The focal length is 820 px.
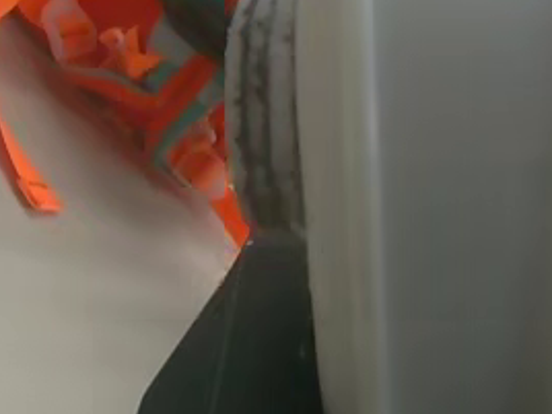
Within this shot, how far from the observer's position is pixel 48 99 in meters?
0.398

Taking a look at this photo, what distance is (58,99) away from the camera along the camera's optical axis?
0.404 m

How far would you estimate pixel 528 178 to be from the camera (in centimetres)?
5.7

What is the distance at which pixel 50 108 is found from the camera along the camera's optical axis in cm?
39.5

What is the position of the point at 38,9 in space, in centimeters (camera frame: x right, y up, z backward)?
(-12.0, 10.1, -42.0)

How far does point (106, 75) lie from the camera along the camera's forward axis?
41.2 centimetres

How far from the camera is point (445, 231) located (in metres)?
0.058

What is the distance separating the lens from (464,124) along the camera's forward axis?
57mm

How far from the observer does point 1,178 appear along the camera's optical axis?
342mm

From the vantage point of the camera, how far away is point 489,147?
0.187ft

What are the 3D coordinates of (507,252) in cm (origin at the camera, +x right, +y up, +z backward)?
(1.7, -0.3, -5.7)

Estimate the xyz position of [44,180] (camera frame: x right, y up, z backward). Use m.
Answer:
(-0.098, 0.012, -0.357)
